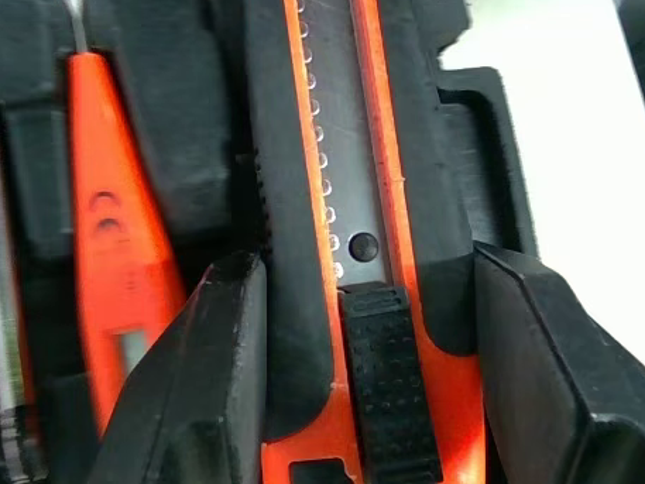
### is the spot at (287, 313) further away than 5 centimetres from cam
Yes.

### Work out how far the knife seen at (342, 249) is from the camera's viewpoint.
10.1 centimetres.

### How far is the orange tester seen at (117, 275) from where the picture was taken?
9.5 centimetres.

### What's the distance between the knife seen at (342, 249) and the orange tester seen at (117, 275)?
3.9 centimetres.

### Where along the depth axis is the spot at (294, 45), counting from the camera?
10.4 centimetres.

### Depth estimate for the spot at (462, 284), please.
9.8 centimetres.

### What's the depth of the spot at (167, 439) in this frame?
6.0 centimetres.

